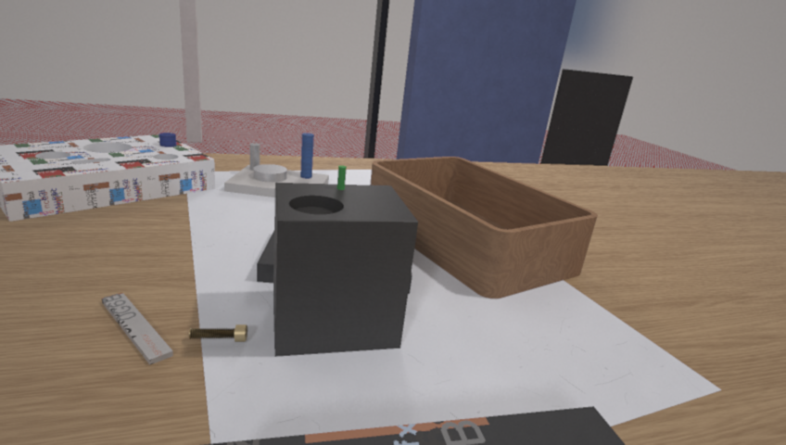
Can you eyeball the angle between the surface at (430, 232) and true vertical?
0 deg
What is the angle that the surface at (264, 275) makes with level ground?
90 deg
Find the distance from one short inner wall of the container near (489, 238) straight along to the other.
170 millimeters
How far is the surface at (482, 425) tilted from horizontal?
0 deg
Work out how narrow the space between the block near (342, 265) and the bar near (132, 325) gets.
51 millimeters
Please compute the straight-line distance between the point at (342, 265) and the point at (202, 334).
87 millimeters
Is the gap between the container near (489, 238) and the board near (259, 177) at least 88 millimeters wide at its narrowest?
no
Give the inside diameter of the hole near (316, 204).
29 millimeters
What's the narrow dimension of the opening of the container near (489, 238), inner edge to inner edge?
103 millimeters
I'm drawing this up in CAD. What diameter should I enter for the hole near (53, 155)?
26 millimeters
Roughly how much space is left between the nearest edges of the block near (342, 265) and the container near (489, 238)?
67 millimeters
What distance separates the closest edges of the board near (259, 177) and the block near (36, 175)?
11 millimeters
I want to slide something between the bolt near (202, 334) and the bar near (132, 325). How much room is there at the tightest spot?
10 millimeters
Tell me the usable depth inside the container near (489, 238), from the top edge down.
47 millimeters
